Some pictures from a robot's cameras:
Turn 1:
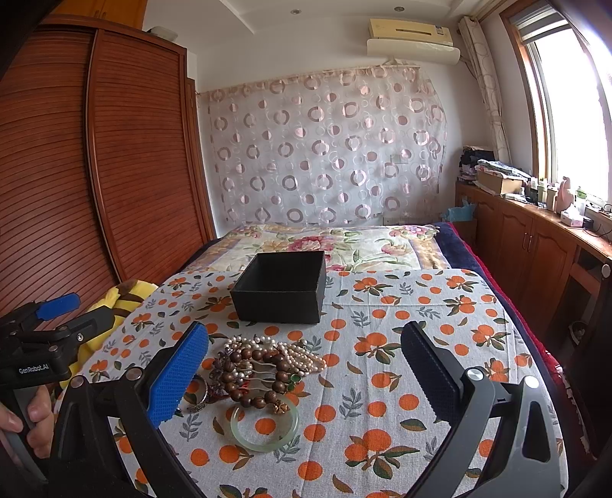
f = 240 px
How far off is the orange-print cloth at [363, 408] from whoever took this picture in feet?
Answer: 0.6 feet.
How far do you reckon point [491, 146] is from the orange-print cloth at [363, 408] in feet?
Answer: 7.7 feet.
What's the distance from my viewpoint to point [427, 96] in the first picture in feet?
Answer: 5.1 feet.
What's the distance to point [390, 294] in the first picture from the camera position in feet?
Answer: 1.2 feet.
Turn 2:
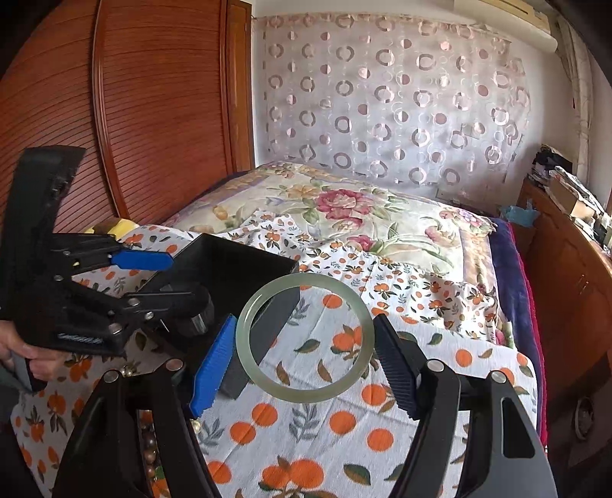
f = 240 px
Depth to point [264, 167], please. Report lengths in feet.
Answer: 4.3 feet.
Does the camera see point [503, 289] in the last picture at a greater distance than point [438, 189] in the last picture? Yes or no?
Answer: No.
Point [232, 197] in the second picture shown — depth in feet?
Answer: 3.2 feet.
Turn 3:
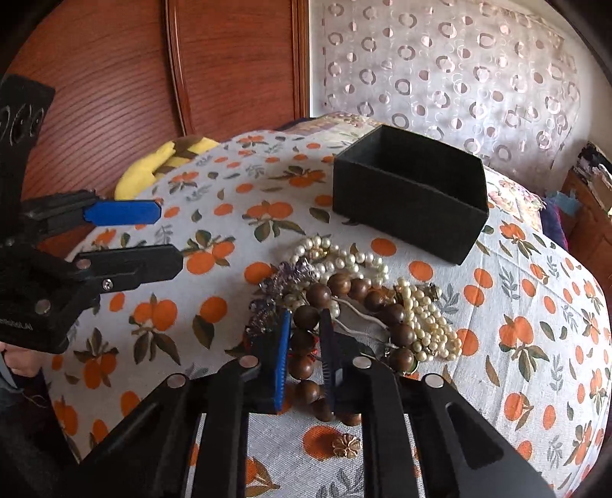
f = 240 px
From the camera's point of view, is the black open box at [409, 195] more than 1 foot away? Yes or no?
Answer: No.
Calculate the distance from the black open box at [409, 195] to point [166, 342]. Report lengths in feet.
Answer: 0.7 feet.
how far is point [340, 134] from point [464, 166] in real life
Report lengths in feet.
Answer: 3.1 feet.
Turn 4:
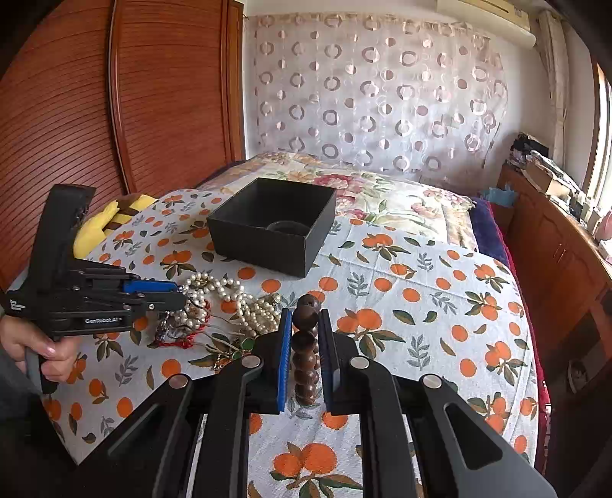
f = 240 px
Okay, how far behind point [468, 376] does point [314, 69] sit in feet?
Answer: 4.5 feet.
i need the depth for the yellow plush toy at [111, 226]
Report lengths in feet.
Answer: 1.6 feet.
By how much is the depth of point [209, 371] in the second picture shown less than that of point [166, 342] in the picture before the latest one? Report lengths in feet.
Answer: 0.2 feet.
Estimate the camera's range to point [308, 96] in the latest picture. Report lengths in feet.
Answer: 5.7 feet.
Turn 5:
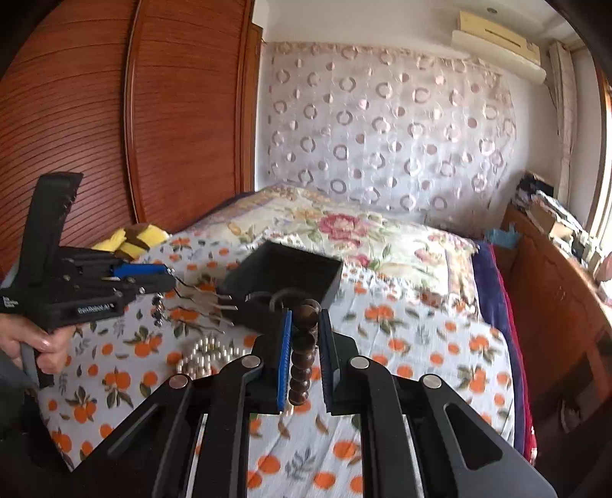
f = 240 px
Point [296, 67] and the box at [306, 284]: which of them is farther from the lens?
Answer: Point [296, 67].
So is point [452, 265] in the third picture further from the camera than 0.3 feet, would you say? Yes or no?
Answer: Yes.
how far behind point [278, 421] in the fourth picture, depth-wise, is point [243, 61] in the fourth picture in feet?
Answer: 4.9 feet.
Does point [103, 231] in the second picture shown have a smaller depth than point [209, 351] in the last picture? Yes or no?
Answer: No.
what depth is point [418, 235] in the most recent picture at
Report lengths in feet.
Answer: 3.8 feet.
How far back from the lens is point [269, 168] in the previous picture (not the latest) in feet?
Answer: 4.0 feet.
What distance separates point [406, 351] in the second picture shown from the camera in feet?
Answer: 0.3 feet.
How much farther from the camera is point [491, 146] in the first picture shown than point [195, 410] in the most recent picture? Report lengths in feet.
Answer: 4.5 feet.
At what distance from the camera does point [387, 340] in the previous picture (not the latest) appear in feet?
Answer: 0.7 feet.
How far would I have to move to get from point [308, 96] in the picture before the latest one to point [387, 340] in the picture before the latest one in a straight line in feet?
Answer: 7.0 feet.
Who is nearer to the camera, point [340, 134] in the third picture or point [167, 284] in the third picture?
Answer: Point [167, 284] in the third picture.
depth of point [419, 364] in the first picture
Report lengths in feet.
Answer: 0.3 feet.
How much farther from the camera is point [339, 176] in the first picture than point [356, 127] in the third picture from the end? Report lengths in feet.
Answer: 3.1 feet.
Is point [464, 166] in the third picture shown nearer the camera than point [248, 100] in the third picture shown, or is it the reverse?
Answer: Point [464, 166] in the third picture shown.
